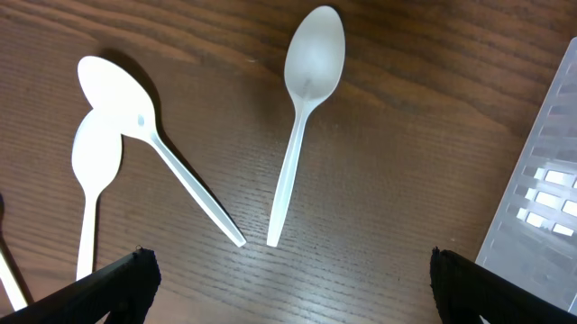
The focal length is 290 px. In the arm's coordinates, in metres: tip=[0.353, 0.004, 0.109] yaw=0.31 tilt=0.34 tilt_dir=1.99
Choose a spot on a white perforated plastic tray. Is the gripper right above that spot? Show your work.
White perforated plastic tray: at (527, 252)
Going straight down, the gripper lands at: (296, 188)
Error right in the picture ≈ 0.141 m
Error up in the picture ≈ -0.028 m
Picture right, in the arm's axes = (cos(yaw), sin(yaw)) = (cos(0.31), sin(0.31)) = (0.952, 0.305)
Picture up, in the arm's axes = (-sin(yaw), cos(yaw)) = (-0.305, 0.952)
Move = error right * picture right + error up * picture up = 0.141 * (0.952, 0.305) + (-0.028) * (-0.305, 0.952) = (0.143, 0.016) m
Goal = tip + move = (0.353, 0.004) + (0.143, 0.016) = (0.496, 0.020) m
Distance to move = sqrt(0.143^2 + 0.016^2) = 0.144 m
Lined up (within 0.02 m)? 0.144 >= 0.02, so no
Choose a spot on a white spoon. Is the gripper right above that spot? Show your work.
White spoon: at (96, 148)
Going straight down, the gripper lands at: (296, 188)
Error right in the picture ≈ -0.148 m
Error up in the picture ≈ 0.029 m
Picture right, in the arm's axes = (cos(yaw), sin(yaw)) = (cos(0.31), sin(0.31)) = (0.952, 0.305)
Picture up, in the arm's axes = (-sin(yaw), cos(yaw)) = (-0.305, 0.952)
Move = error right * picture right + error up * picture up = -0.148 * (0.952, 0.305) + 0.029 * (-0.305, 0.952) = (-0.150, -0.018) m
Goal = tip + move = (0.353, 0.004) + (-0.150, -0.018) = (0.203, -0.014) m
Distance to move = sqrt((-0.150)^2 + (-0.018)^2) = 0.151 m
Lined up (within 0.02 m)? 0.151 >= 0.02, so no
